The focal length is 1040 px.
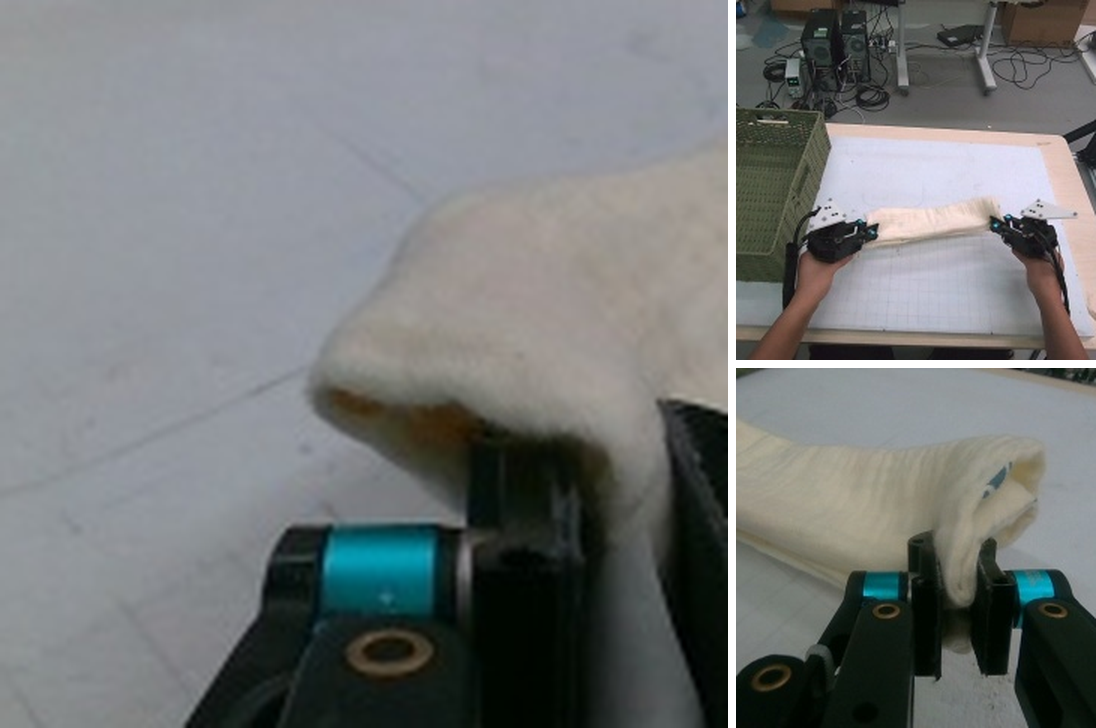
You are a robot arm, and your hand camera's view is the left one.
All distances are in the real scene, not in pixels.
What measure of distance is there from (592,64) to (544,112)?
43mm

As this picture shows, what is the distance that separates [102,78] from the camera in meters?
0.307

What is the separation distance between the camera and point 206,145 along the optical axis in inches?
11.18

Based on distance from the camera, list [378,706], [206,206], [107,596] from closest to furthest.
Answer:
[378,706], [107,596], [206,206]

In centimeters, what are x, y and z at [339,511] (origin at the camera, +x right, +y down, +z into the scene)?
(-0.4, 2.7, 19.0)

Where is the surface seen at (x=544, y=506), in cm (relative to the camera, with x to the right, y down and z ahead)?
(1.5, 1.2, 8.6)

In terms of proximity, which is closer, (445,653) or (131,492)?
(445,653)

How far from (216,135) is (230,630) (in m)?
0.159

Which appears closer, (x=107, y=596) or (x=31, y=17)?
(x=107, y=596)

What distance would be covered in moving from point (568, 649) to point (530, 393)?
2.8 centimetres

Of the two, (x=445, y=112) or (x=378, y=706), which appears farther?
(x=445, y=112)

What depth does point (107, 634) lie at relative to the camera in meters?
0.167

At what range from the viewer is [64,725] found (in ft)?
0.509

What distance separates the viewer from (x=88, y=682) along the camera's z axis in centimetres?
16.1

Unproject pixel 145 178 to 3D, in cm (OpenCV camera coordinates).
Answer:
(-5.3, -4.5, 27.0)

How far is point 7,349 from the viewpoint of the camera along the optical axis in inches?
8.56

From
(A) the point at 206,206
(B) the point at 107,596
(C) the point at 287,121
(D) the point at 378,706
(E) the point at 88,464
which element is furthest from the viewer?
(C) the point at 287,121

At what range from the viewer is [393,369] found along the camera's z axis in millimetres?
109

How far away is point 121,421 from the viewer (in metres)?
0.205

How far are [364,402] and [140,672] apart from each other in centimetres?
7.3

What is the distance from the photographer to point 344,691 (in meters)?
0.065

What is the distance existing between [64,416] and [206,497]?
34 millimetres

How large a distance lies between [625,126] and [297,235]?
0.393 ft
